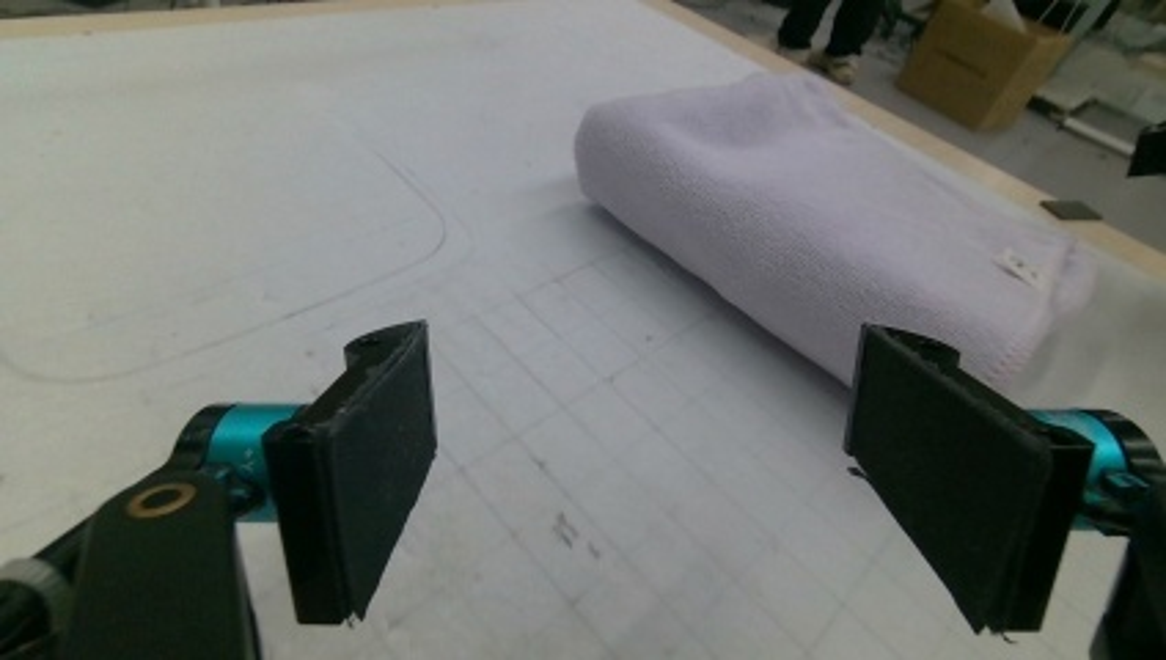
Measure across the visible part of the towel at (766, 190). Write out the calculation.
Physical size ≈ 17.2 cm
Endpoints: (619, 101), (1035, 353)
Size in pixels = √((1035 - 619)² + (353 - 101)²) = 486 px
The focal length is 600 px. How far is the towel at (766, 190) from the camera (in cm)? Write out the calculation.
Distance = focal length × physical size / size in pixels = 600 × 17.2 / 486 = 21.2 cm
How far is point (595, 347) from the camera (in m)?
0.213
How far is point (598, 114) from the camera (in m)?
0.247
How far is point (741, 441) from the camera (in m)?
0.197
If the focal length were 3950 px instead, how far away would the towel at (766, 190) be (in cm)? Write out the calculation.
Distance = focal length × physical size / size in pixels = 3950 × 17.2 / 486 = 139.8 cm
